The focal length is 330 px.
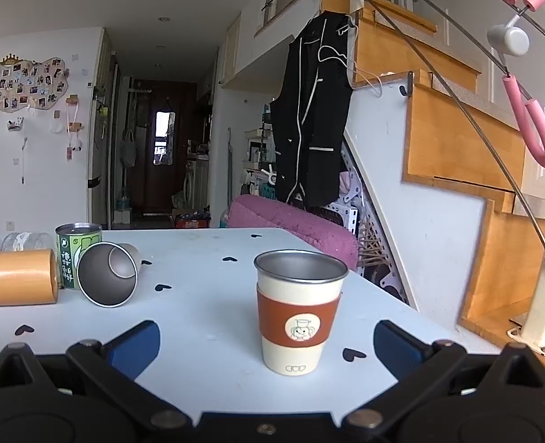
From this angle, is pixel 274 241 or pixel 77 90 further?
pixel 77 90

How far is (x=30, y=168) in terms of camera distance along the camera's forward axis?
212.4 centimetres

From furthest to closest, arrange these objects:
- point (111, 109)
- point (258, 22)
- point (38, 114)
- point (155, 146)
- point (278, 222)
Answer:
point (155, 146)
point (111, 109)
point (38, 114)
point (258, 22)
point (278, 222)

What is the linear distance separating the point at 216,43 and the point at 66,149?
5.154 ft

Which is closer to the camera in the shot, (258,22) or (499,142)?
(499,142)

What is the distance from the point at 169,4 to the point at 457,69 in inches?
72.21

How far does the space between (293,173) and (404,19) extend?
0.81m

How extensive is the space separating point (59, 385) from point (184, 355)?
0.811ft

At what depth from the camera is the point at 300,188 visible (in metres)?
1.12

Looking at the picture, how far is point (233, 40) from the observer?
213.1 centimetres

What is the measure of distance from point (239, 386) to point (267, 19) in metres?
1.77

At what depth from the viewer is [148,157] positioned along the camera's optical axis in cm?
427.0

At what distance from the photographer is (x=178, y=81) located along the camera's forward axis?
419.4 cm

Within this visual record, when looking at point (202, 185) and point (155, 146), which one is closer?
point (202, 185)

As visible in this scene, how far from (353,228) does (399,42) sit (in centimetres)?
59.4

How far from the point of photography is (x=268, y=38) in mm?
1478

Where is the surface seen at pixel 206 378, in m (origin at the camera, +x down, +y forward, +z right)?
(0.140, 0.271, -0.059)

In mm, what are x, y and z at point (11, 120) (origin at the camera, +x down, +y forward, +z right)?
(-844, 1973, -2066)

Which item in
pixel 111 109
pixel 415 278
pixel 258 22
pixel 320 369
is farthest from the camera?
pixel 111 109

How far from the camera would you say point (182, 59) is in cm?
318.5

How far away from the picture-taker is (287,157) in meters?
1.17

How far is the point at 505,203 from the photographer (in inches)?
18.23

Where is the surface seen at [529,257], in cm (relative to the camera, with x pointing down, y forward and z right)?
(7.0, 57.5, 56.6)
